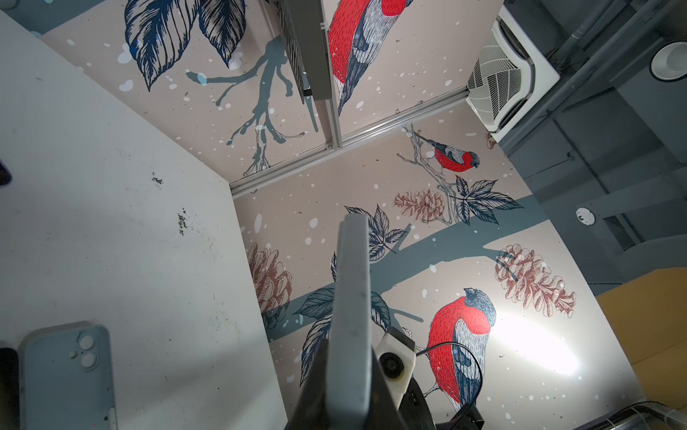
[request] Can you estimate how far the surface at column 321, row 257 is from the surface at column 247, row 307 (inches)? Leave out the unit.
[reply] 10.4
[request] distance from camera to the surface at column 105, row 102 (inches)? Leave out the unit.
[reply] 16.8
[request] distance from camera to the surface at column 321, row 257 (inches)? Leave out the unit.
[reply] 31.9
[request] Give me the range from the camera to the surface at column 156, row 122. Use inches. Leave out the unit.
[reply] 22.0
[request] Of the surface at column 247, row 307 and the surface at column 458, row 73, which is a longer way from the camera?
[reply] surface at column 458, row 73
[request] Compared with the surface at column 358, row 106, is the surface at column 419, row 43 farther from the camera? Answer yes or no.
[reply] No.
